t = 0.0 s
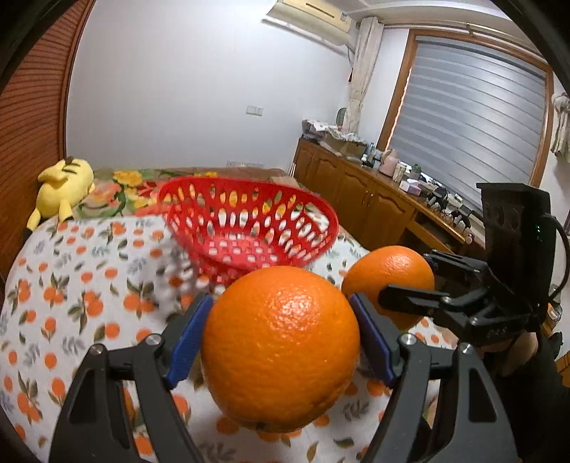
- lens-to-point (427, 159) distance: 5 feet
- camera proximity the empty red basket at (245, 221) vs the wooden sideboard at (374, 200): the empty red basket
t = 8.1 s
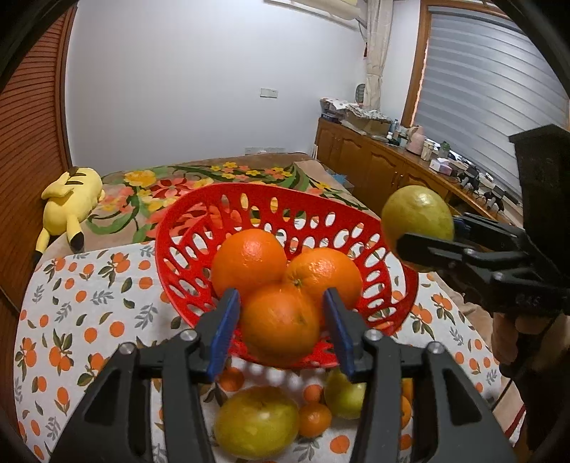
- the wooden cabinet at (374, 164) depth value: 5 feet
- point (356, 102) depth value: 7 feet
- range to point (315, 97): 6 feet
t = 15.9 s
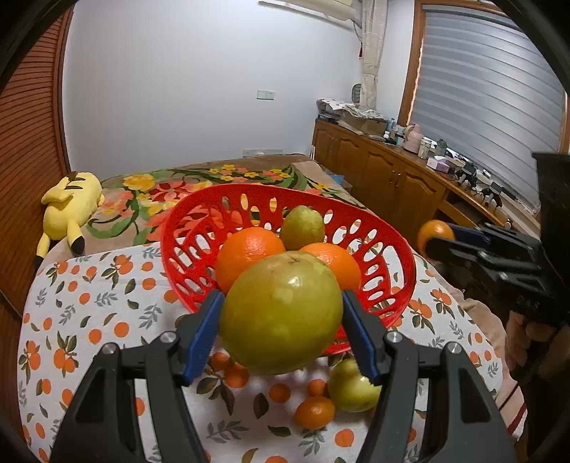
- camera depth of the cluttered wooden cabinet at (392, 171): 5 feet
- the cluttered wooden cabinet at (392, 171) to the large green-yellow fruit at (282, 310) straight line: 5 feet
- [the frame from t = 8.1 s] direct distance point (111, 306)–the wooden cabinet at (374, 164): 6 feet
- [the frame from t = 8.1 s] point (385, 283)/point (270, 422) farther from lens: point (385, 283)
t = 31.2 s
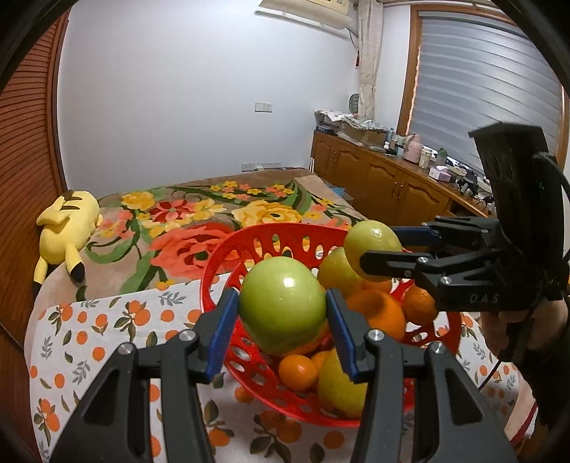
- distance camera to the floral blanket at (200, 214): 3 feet
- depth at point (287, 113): 6 feet
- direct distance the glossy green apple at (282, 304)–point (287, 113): 7 feet
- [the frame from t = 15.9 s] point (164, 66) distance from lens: 4 feet
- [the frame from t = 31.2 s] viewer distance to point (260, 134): 6 feet
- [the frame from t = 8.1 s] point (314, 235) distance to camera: 1 foot
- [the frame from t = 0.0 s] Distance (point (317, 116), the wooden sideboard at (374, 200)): 4 feet
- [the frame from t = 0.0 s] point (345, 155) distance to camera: 6 feet
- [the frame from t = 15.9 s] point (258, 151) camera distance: 7 feet
